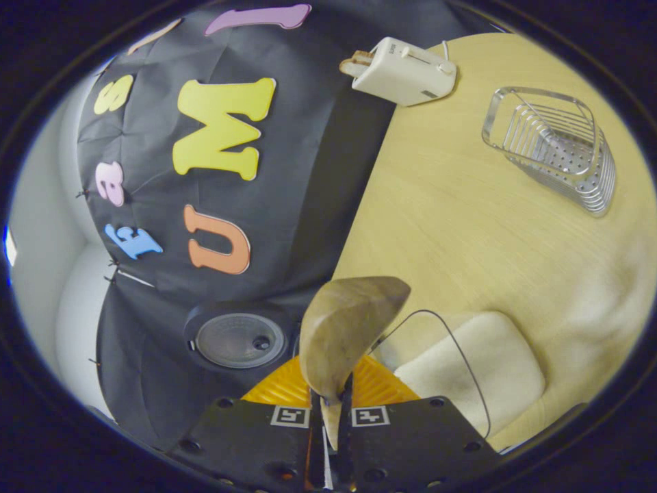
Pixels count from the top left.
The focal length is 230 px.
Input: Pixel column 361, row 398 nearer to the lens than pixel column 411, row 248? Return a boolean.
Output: True
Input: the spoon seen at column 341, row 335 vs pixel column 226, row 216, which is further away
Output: pixel column 226, row 216
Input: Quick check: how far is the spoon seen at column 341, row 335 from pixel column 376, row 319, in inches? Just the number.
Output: 0.6
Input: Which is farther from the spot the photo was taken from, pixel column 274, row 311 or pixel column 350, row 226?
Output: pixel column 350, row 226
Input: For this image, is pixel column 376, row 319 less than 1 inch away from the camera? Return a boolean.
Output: False
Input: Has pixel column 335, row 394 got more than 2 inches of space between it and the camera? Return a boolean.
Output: True
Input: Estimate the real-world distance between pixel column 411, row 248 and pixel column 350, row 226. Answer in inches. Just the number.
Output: 15.6
